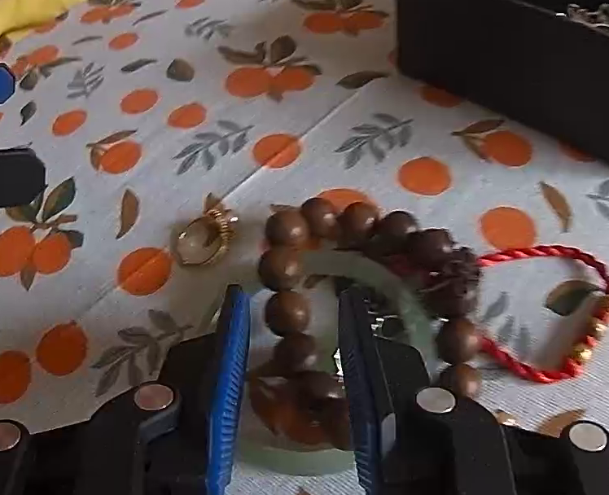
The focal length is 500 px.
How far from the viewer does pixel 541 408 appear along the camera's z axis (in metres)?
0.131

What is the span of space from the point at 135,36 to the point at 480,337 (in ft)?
0.881

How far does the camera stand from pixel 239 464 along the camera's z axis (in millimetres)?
133

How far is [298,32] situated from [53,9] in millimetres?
453

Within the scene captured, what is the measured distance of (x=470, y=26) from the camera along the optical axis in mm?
182

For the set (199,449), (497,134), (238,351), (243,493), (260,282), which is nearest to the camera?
(199,449)

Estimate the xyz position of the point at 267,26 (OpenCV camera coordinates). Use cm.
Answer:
(-2.1, -12.8, 27.1)

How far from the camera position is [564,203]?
173 millimetres

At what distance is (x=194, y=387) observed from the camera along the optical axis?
86mm

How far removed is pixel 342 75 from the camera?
23.4 centimetres

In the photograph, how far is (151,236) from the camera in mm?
186

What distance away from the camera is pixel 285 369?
0.140 m

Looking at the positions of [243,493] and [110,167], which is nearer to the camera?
[243,493]

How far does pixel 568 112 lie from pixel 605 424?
12.2 cm

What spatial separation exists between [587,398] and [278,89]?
0.615ft

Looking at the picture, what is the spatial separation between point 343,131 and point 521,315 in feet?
0.352

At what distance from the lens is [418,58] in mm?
214

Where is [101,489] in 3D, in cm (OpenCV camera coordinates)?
(-2.7, 3.4, 5.9)

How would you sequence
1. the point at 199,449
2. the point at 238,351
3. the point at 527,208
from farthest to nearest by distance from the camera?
1. the point at 527,208
2. the point at 238,351
3. the point at 199,449

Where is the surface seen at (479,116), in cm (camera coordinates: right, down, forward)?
(7.8, -5.6, 20.7)

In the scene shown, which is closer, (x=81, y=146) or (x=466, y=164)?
(x=466, y=164)

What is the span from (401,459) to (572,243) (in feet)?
0.411

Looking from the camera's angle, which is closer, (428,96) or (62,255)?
(62,255)
